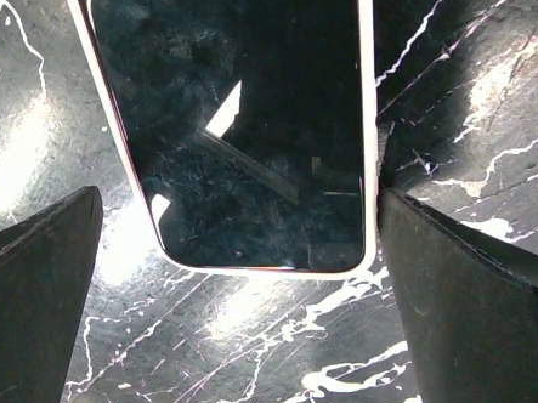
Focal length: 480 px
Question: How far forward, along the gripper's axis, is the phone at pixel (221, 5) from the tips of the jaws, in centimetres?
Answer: 1.6 cm.

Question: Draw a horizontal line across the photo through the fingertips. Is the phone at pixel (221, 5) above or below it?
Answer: Above.

